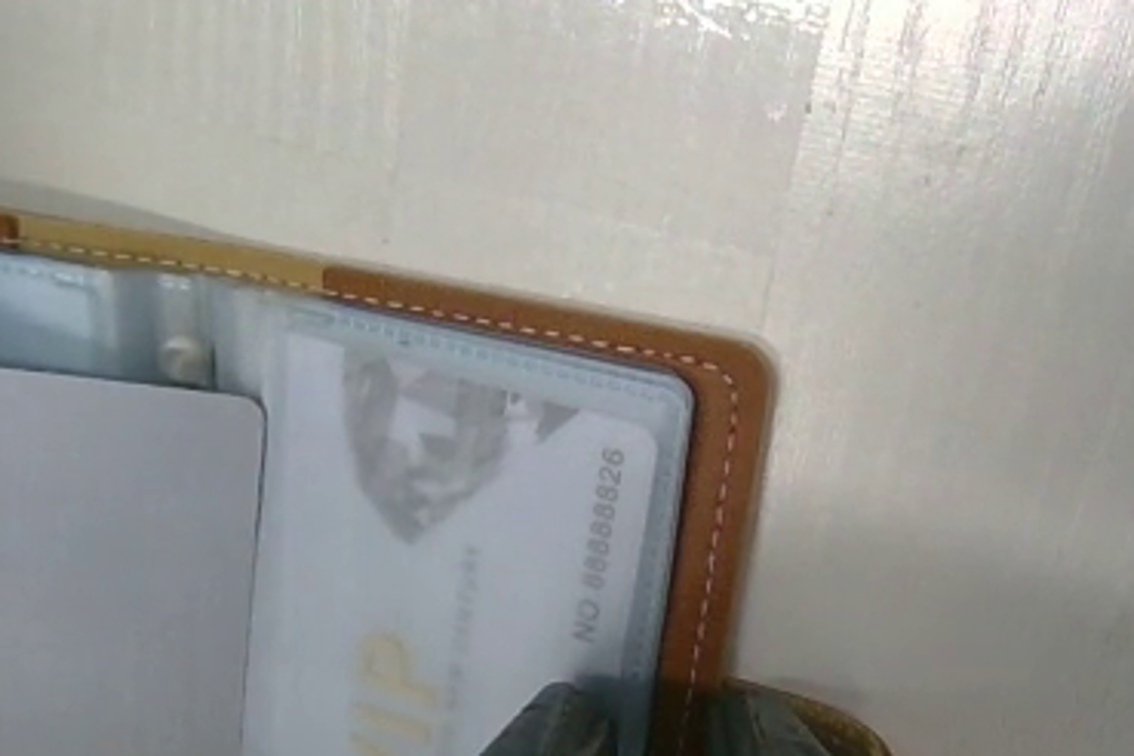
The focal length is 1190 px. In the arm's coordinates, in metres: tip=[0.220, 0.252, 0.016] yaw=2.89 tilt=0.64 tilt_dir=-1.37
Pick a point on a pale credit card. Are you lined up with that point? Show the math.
Pale credit card: pixel (471, 499)
Spot straight below the gripper: (683, 692)
Gap right in the image: about -0.026 m
Gap up in the image: about 0.024 m
Image right, in the arm's axes = (cos(yaw), sin(yaw)) = (cos(2.89), sin(2.89)) = (-0.969, 0.249)
Image up, in the arm's axes = (-sin(yaw), cos(yaw)) = (-0.249, -0.969)
Move = gap right * image right + gap up * image up = -0.026 * (-0.969, 0.249) + 0.024 * (-0.249, -0.969) = (0.019, -0.030) m
New position = tip + move = (0.220, 0.252) + (0.019, -0.030) = (0.239, 0.222) m
Distance to move = sqrt(0.019^2 + (-0.030)^2) = 0.036 m
Lined up (within 0.02 m)? 0.036 >= 0.02, so no
